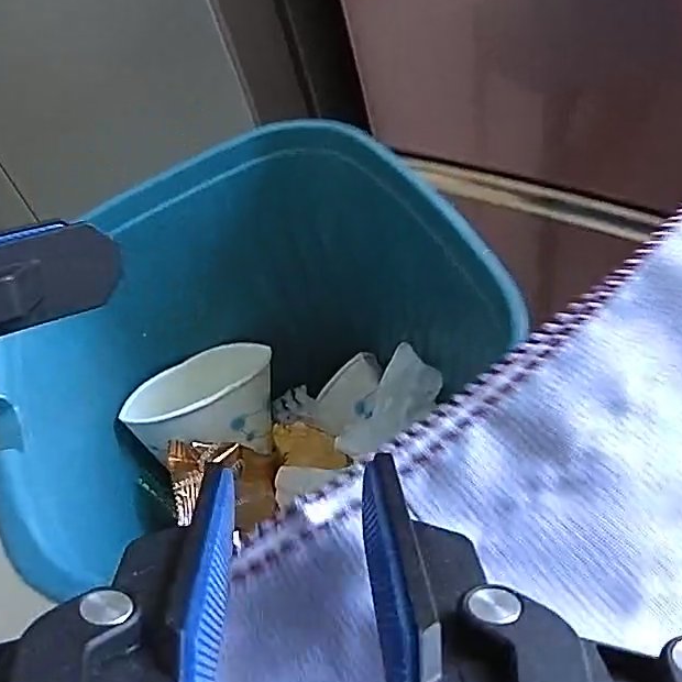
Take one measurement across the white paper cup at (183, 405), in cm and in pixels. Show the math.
Actual span ≈ 8.2 cm
Edge pixels: (120, 412), (269, 396)
Span in the image = √((269 − 120)² + (412 − 396)²) = 150 px
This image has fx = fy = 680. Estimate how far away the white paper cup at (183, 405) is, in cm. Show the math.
Depth = focal length × actual span ÷ span in the image = 680 × 8.2 ÷ 150 = 37.2 cm
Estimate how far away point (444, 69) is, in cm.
52.8
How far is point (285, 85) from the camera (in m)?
0.58
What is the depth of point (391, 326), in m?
0.35
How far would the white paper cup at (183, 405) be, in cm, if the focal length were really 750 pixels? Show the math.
Depth = focal length × actual span ÷ span in the image = 750 × 8.2 ÷ 150 = 41.0 cm
